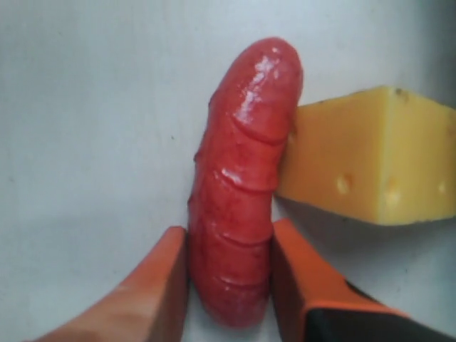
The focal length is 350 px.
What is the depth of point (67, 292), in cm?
13.1
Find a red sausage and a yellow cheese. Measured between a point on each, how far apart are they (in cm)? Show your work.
Red sausage: at (246, 142), depth ≈ 10.3 cm
Yellow cheese: at (363, 157), depth ≈ 9.1 cm
Gap in the image plane ≈ 3.0 cm
Depth gap = 10.3 - 9.1 = 1.2 cm
Straight-line distance = √(gap in the image plane² + depth gap²) = √(3.0² + 1.2²) = 3.2 cm
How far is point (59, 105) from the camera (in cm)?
13.3
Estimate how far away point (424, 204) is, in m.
0.097
